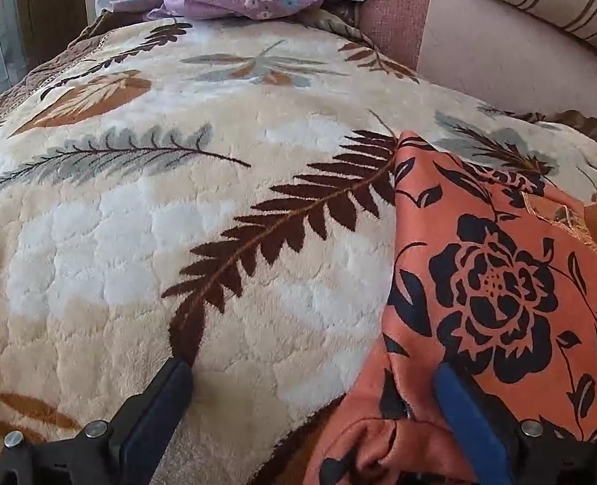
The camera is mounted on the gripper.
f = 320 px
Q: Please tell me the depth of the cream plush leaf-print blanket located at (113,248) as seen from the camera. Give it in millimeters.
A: 140
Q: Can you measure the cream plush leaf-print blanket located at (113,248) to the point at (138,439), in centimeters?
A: 10.2
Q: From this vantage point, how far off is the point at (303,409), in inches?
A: 4.1
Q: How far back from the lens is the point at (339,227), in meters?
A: 0.163
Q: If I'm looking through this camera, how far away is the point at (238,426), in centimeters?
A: 9.7
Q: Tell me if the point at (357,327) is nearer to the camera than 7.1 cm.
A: nope
